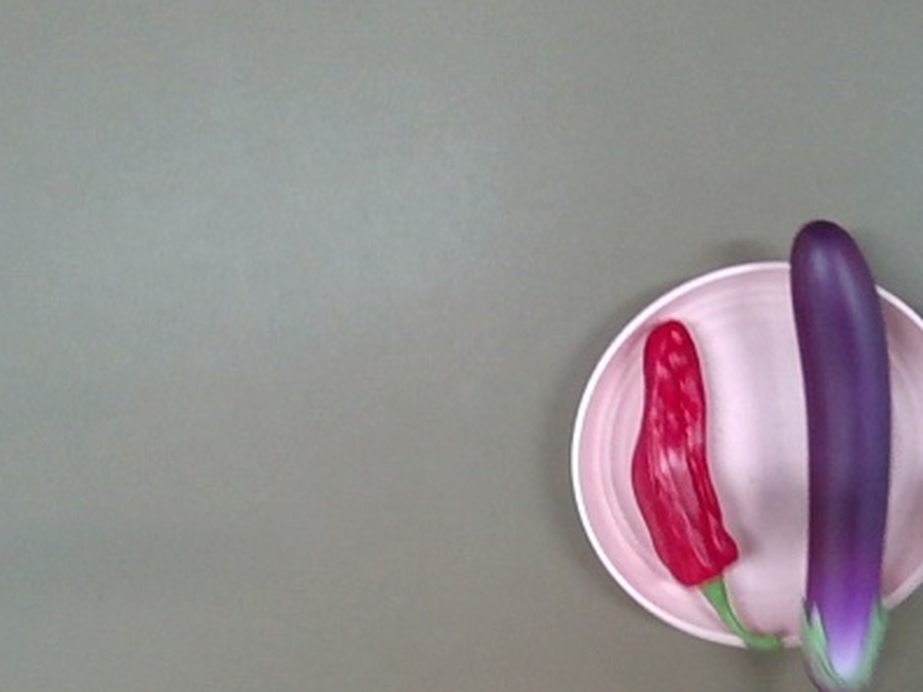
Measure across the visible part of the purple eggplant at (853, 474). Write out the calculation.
Real span ~ 3.5 cm
Edge pixels: (809, 476), (888, 474)
Span in pixels = sqrt((888 - 809)**2 + (476 - 474)**2) = 79 px
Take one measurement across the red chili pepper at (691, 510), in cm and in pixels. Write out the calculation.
Real span ~ 15.0 cm
Edge pixels: (645, 348), (723, 621)
Span in pixels = sqrt((723 - 645)**2 + (621 - 348)**2) = 284 px
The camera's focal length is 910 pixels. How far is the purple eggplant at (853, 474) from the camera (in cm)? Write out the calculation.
Depth = focal length * real span / span in pixels = 910 * 3.5 / 79 = 40.3 cm
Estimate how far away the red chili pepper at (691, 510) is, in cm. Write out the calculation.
Depth = focal length * real span / span in pixels = 910 * 15.0 / 284 = 48.1 cm
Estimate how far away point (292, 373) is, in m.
0.51
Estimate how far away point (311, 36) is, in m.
0.46
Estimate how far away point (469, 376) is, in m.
0.49
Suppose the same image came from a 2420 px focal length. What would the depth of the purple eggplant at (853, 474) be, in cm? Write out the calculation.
Depth = focal length * real span / span in pixels = 2420 * 3.5 / 79 = 107.2 cm
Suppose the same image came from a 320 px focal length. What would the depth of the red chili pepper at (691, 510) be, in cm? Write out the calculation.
Depth = focal length * real span / span in pixels = 320 * 15.0 / 284 = 16.9 cm
